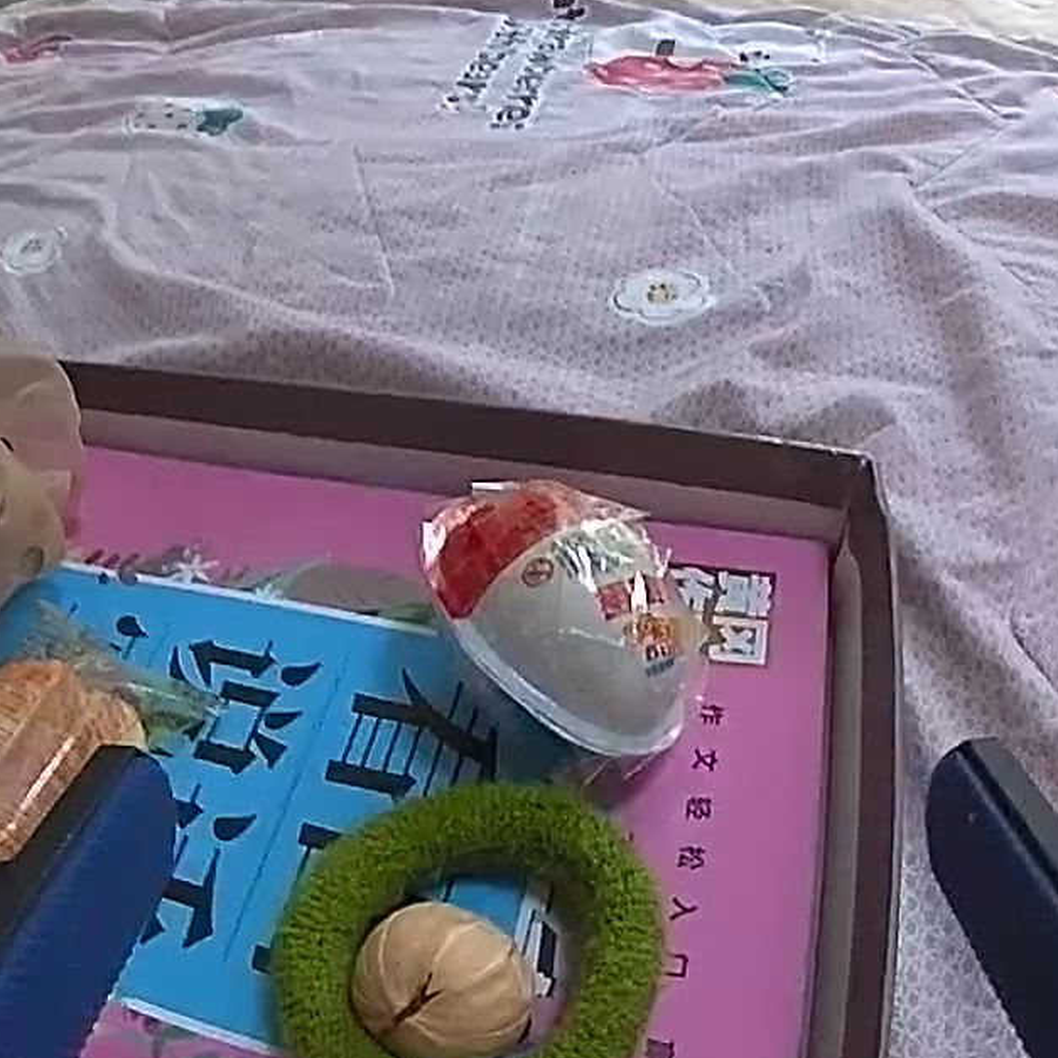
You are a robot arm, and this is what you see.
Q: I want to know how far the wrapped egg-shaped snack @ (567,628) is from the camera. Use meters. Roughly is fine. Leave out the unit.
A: 0.21
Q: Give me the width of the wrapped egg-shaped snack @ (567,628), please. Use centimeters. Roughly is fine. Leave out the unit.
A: 5
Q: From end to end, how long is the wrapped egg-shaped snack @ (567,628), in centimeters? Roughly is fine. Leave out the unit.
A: 7
